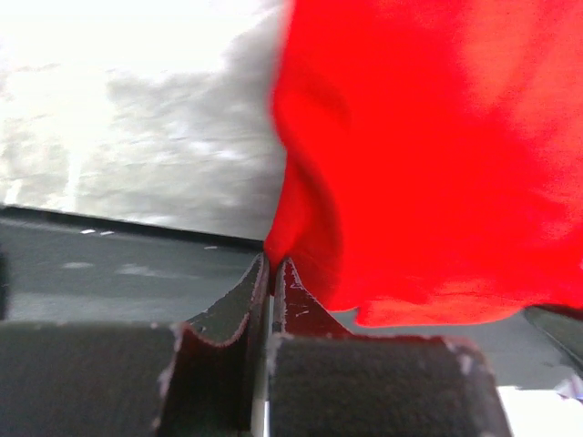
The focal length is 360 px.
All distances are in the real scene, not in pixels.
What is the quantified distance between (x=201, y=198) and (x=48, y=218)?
55 millimetres

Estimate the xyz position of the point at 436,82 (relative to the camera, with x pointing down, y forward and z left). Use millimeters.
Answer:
(-51, 130, -54)

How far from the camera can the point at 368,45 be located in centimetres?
11.8

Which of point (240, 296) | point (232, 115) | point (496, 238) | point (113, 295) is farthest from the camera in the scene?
point (496, 238)

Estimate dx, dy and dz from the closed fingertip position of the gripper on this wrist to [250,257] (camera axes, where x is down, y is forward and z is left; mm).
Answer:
(-1, 13, 12)

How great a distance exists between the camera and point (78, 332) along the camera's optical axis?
1.31 inches

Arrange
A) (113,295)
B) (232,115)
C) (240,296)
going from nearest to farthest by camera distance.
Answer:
1. (240,296)
2. (232,115)
3. (113,295)

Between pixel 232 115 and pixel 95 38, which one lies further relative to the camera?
pixel 232 115

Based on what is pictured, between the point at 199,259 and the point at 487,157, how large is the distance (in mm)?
132

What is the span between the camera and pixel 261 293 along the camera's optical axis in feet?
0.337

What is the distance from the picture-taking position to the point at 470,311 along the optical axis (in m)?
0.213

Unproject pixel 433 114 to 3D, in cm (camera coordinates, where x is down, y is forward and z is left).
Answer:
(-4.1, 13.7, -5.5)

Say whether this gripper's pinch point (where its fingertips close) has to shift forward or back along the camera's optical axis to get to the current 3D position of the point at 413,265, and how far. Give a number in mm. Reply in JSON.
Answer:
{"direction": "forward", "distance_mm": 27}

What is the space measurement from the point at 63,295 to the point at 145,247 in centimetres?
4.2

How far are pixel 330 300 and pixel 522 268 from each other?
0.112m

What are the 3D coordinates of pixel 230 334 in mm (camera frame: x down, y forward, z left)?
(22, 70, 12)

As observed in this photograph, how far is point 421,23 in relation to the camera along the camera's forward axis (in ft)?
0.385

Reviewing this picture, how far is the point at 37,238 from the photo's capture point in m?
0.131

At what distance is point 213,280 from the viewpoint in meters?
0.163

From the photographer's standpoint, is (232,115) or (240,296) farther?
(232,115)

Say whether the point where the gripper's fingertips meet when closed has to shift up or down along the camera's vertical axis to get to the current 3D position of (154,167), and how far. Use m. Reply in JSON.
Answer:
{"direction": "up", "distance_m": 0.037}

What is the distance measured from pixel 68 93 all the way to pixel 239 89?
5.2 centimetres

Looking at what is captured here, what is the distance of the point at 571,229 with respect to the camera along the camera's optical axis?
0.610ft

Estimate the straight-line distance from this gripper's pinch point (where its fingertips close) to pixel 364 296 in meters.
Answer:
0.055

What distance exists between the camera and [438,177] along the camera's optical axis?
153mm

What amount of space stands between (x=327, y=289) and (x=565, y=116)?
0.416ft

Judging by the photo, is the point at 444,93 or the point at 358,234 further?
the point at 358,234
